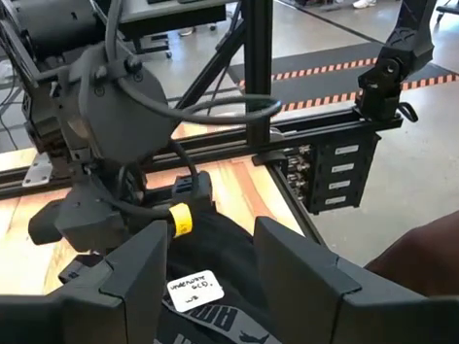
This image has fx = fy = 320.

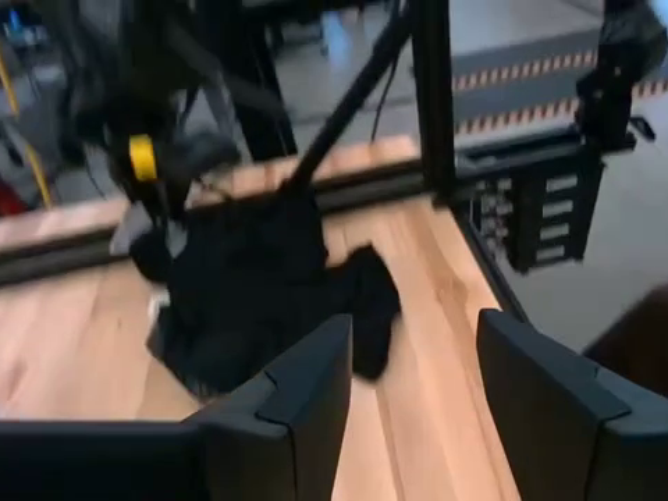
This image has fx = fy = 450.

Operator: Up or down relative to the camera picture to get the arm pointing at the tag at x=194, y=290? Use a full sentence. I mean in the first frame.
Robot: Seen from the hand camera, aiming at the tag at x=194, y=290 calls for a shift down.
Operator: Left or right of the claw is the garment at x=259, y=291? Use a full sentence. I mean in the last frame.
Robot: Horizontally, the garment at x=259, y=291 is offset from the gripper to the left.
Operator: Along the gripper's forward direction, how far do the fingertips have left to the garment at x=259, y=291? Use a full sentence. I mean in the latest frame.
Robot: Moving straight along its axis, the tool tip reaches the level of the garment at x=259, y=291 after 30.6 centimeters.
